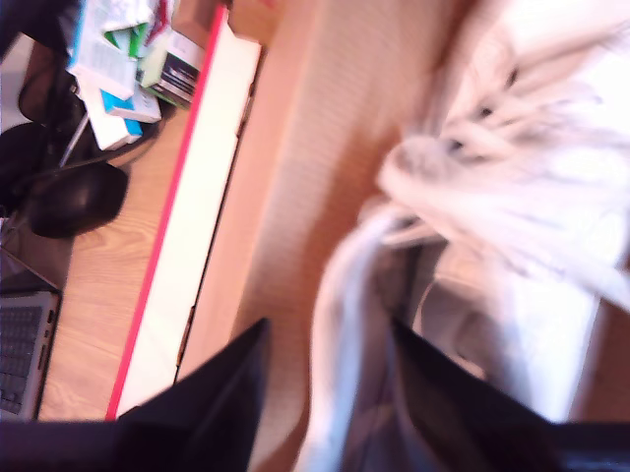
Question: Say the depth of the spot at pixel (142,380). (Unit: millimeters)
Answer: I'd say 320 millimeters.

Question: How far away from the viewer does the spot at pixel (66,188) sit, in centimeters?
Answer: 49.2 centimeters or so.

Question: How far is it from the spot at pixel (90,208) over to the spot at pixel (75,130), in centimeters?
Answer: It's about 16.1 centimeters.

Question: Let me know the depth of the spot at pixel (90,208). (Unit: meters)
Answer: I'd estimate 0.481 meters.

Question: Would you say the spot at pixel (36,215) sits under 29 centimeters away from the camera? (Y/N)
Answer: N

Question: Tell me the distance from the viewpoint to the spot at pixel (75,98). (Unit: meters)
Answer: I'd estimate 0.593 meters.

